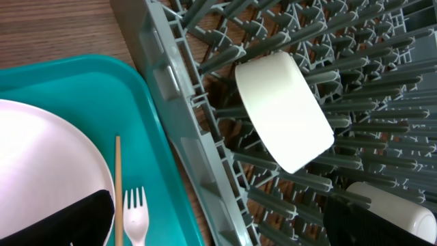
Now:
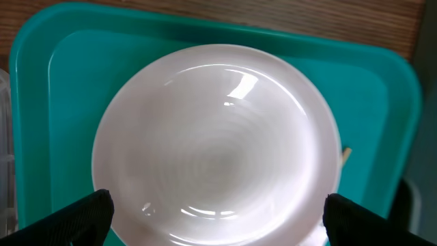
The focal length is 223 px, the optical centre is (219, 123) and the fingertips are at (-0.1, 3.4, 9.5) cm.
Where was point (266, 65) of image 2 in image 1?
out of view
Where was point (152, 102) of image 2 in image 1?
out of view
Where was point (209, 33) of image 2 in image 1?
out of view
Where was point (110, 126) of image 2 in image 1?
out of view
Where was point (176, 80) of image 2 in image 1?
out of view
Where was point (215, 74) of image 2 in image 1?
out of view
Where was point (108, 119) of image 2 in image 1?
out of view
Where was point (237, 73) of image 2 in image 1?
out of view
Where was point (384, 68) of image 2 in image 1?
[104, 67]
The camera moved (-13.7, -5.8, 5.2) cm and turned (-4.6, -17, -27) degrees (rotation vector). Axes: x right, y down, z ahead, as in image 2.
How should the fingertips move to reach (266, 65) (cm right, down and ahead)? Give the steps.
Same point in image 1: out of view, so can't triangulate
Estimated depth ≈ 15.9 cm
Right of the camera = (x - centre x) * depth / focal length = (266 - 219) * 15.9 / 223 = 3.4 cm
Down from the camera = (y - centre y) * depth / focal length = (65 - 123) * 15.9 / 223 = -4.1 cm
Offset = (right, down, depth) - fingertips = (3.4, -4.1, 15.9) - (-0.1, 3.4, 9.5) = (3.5, -7.5, 6.4) cm
Would the fingertips close on that exact spot? no
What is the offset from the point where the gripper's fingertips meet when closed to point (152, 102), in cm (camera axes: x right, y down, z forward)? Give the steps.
Same point in image 1: out of view, so can't triangulate
Estimated depth ≈ 16.4 cm
Right of the camera = (x - centre x) * depth / focal length = (152 - 219) * 16.4 / 223 = -4.9 cm
Down from the camera = (y - centre y) * depth / focal length = (102 - 123) * 16.4 / 223 = -1.5 cm
Offset = (right, down, depth) - fingertips = (-4.9, -1.5, 16.4) - (-0.1, 3.4, 9.5) = (-4.8, -4.9, 6.9) cm
Would the fingertips close on that exact spot? no
